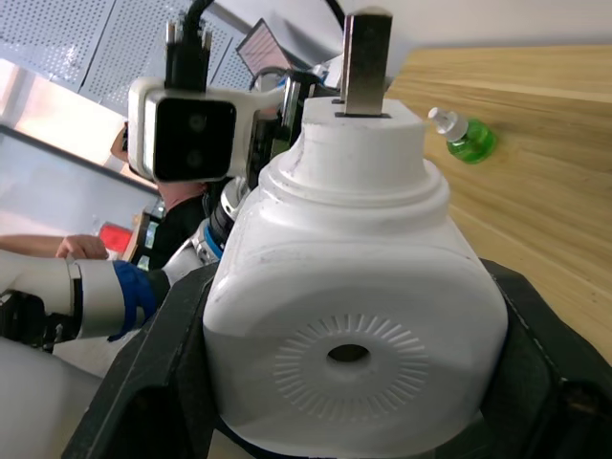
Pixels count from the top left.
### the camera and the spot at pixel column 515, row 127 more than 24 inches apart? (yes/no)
no

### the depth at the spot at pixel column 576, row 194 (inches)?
About 12.2 inches from the camera.

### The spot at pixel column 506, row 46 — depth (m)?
Close to 0.447 meters.

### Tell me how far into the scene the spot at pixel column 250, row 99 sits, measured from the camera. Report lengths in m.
It's about 0.185 meters away.

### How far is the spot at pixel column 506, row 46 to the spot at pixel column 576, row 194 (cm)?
About 23.6 centimeters, straight-line.

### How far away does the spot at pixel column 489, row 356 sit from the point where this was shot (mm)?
Roughly 69 millimeters from the viewpoint.

